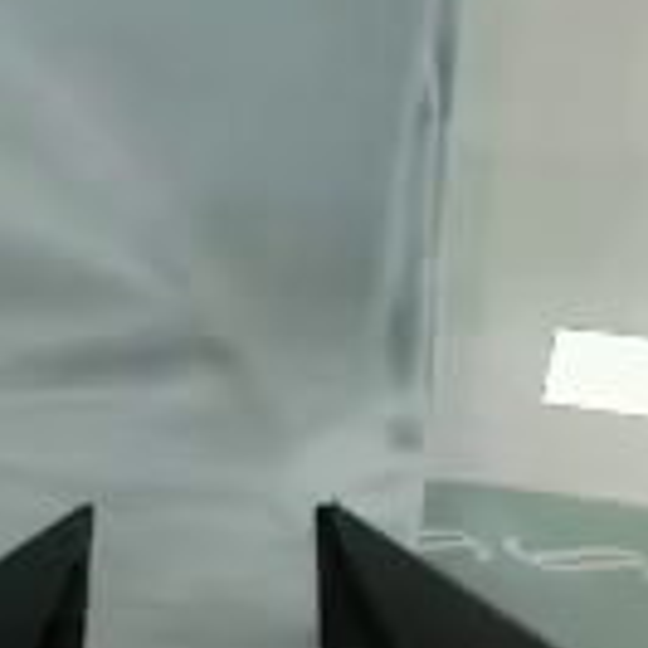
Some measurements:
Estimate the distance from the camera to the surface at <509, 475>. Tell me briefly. About 0.261 m from the camera.
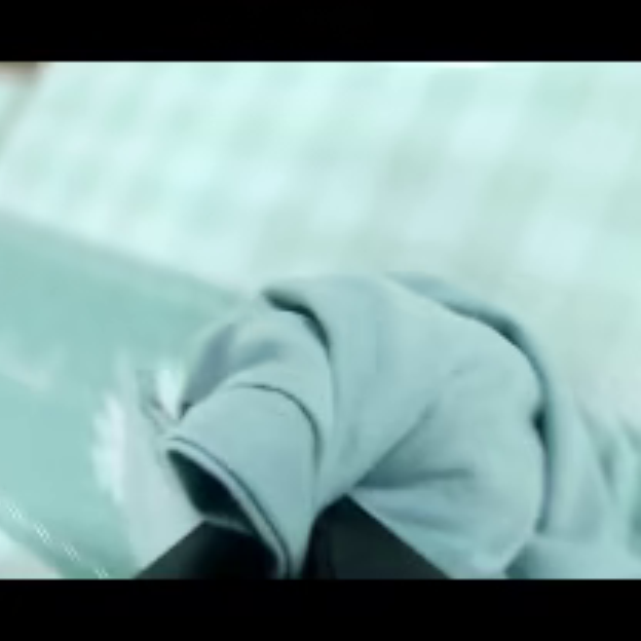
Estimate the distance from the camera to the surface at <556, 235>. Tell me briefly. About 0.455 m from the camera.
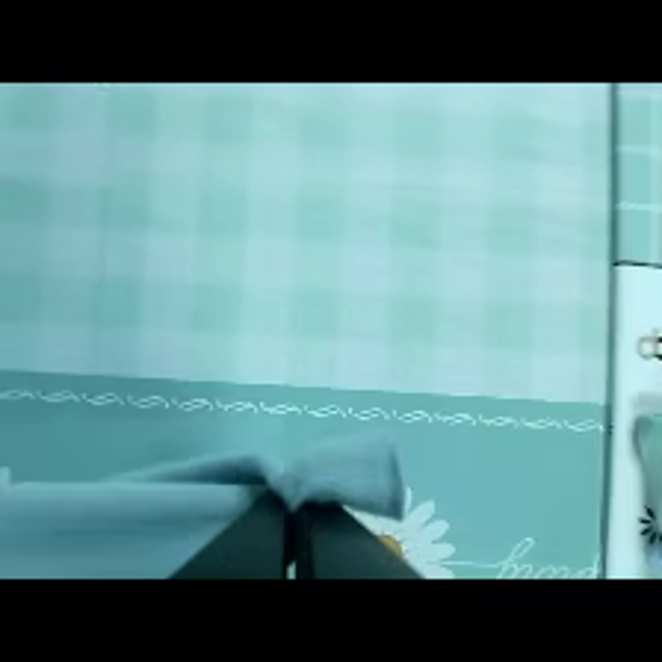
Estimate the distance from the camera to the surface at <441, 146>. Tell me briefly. About 0.563 m from the camera.
